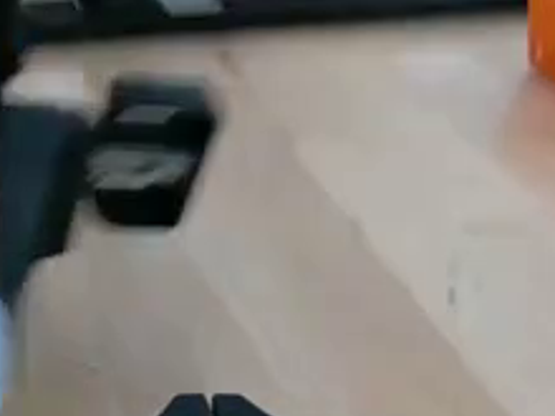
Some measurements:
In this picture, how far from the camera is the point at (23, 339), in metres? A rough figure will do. ~0.29 m
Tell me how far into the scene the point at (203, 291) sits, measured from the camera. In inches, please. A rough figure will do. ~13 in
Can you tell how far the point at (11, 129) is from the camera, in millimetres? ~228 mm
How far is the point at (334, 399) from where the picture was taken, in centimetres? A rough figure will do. ~27 cm
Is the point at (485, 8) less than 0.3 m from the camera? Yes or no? no
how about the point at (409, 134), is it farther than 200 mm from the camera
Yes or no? yes
